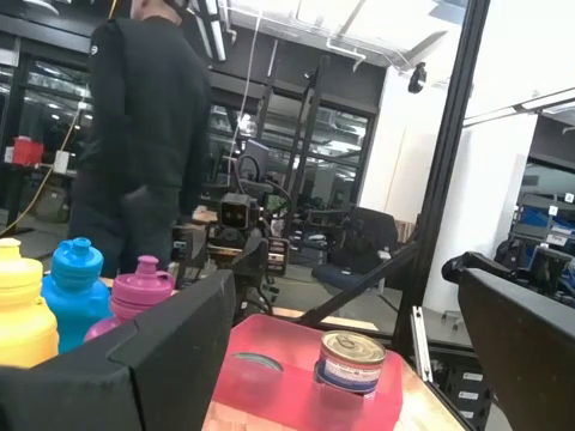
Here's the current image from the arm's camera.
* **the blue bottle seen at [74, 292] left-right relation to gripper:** left
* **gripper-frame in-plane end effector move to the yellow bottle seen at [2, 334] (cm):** left: 24.6, down: 12.3
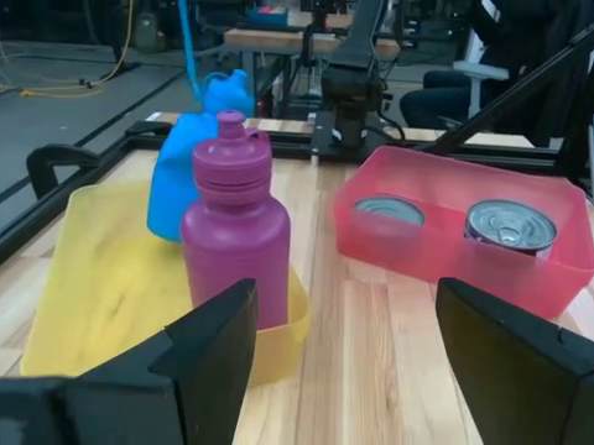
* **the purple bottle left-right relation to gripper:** left
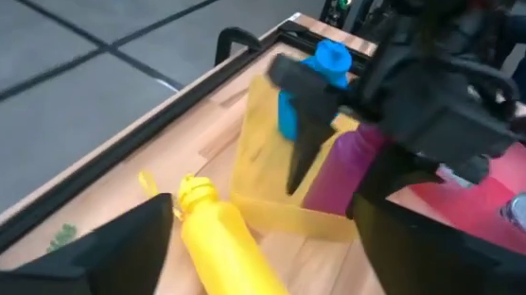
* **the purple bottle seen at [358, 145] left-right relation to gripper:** right
